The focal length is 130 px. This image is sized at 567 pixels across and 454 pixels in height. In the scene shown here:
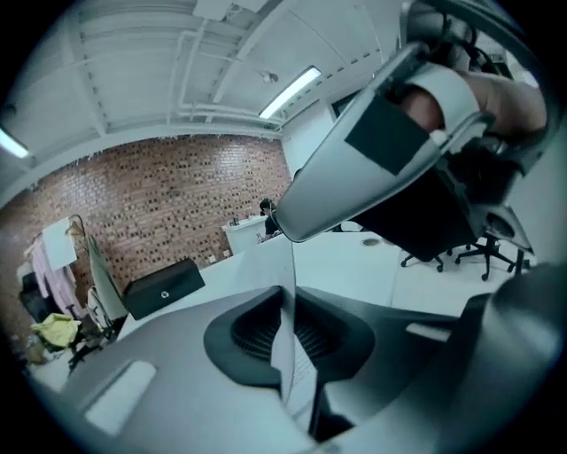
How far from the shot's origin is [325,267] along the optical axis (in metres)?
0.319

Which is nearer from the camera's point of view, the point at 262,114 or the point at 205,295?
the point at 205,295

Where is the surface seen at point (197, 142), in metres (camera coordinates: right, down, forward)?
(-1.461, -1.323, 1.757)

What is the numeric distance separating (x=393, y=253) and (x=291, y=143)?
3.119m

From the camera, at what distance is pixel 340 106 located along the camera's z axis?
2.005 metres

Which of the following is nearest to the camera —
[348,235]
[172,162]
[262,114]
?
[348,235]

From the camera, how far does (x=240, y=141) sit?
2.281 m

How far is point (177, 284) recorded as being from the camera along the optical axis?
0.293 meters

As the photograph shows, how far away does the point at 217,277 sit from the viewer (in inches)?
15.83

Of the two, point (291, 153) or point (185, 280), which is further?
point (291, 153)

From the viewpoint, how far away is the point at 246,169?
2.363 m

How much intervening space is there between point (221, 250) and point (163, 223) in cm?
96.2

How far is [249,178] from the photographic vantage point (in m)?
2.396

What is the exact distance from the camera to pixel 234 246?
192.0cm

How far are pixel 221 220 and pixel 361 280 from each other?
2.167 m

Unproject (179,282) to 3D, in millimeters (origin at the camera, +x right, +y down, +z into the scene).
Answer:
(-300, 169, 298)

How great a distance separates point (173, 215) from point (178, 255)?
1.930 ft

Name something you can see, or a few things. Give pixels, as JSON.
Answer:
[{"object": "thin page", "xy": [286, 347]}]
